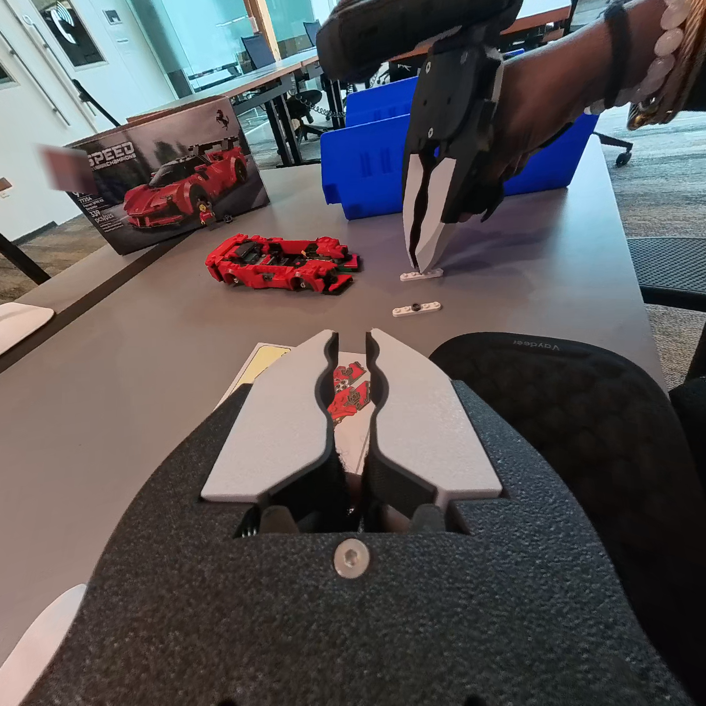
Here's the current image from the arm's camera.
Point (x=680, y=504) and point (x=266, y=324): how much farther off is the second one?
167 mm farther.
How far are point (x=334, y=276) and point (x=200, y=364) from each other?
Roughly 148 mm.
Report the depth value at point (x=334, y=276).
Looks like 292 mm.
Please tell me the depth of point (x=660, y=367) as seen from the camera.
Looks like 174 mm.
